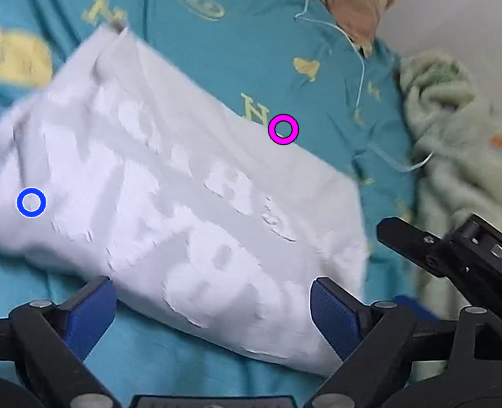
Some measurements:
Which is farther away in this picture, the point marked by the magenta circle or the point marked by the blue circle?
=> the point marked by the magenta circle
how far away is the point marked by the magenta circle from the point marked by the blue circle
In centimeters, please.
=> 34.3 cm
